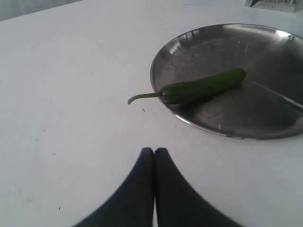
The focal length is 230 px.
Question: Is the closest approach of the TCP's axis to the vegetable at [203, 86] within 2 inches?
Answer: No.

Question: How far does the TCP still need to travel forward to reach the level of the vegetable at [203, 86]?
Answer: 18.9 centimetres.

